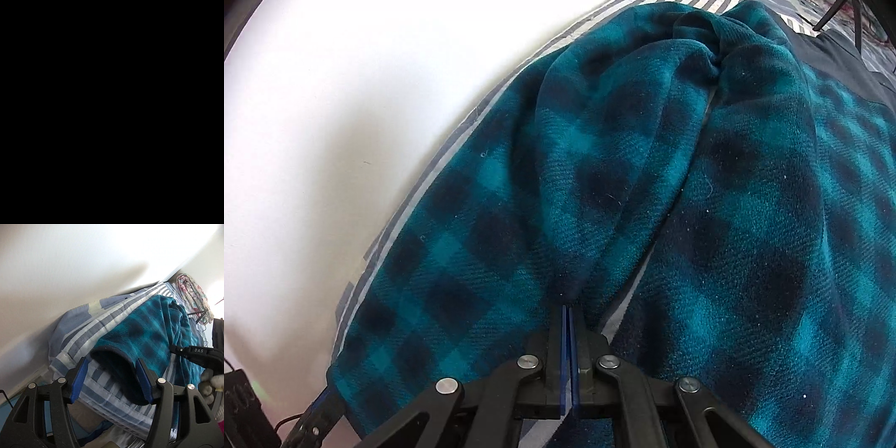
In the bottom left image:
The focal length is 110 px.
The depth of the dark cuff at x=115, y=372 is 13.1 centimeters.
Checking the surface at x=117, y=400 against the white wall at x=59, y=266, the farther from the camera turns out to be the surface at x=117, y=400.
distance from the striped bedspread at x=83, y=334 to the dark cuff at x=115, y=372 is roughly 6.5 centimeters
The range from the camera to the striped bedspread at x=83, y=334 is 13.9 centimeters.
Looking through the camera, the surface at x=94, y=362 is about 13.0 centimeters away.
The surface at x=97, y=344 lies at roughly 13.9 centimeters from the camera.
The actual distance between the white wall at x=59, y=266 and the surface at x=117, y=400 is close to 16.2 centimeters.
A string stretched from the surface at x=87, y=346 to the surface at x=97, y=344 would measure 1.3 centimeters.
